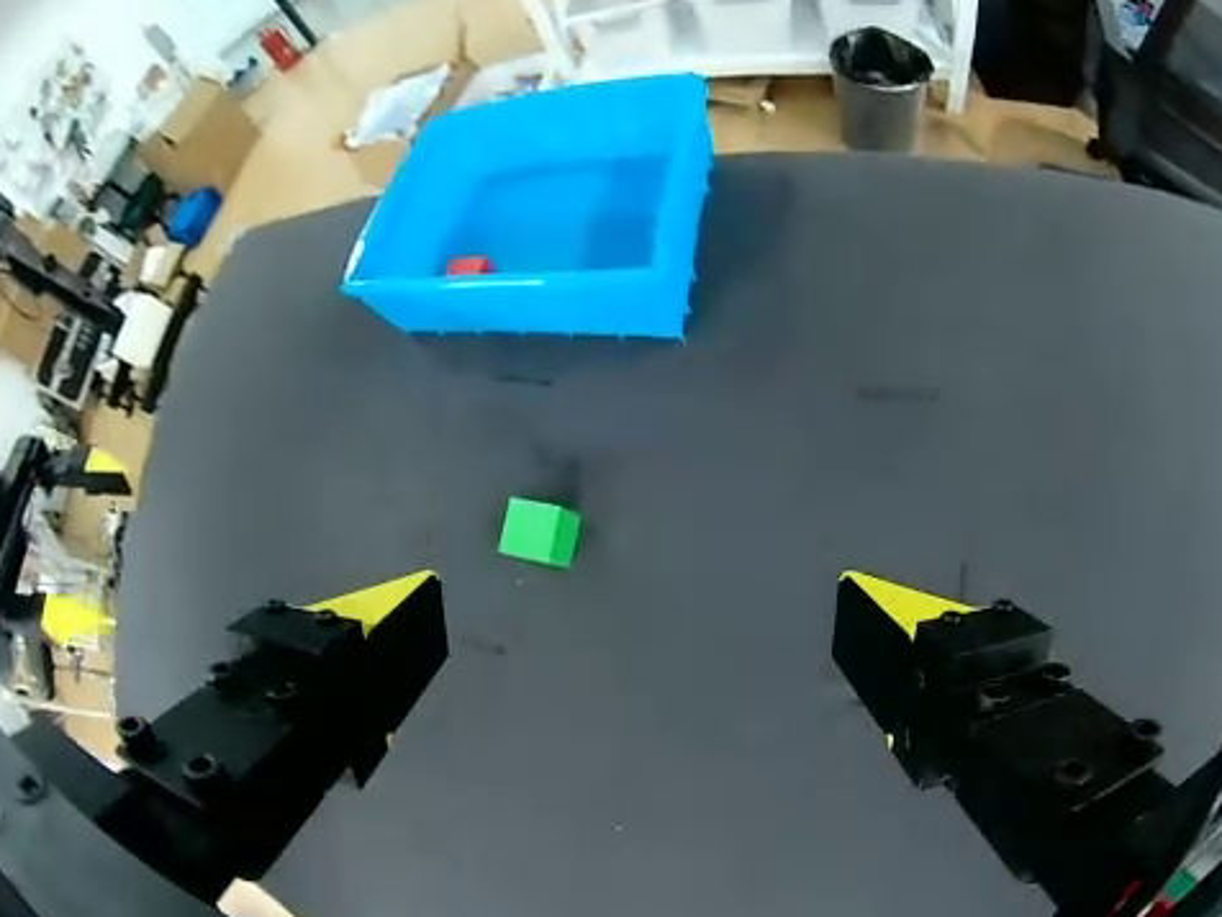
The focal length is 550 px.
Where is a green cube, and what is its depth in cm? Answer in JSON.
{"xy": [542, 532], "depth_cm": 25.8}
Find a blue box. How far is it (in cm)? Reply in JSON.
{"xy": [527, 306], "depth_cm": 30.0}
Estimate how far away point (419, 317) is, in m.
0.339
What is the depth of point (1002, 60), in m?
1.096
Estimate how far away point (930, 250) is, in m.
0.294
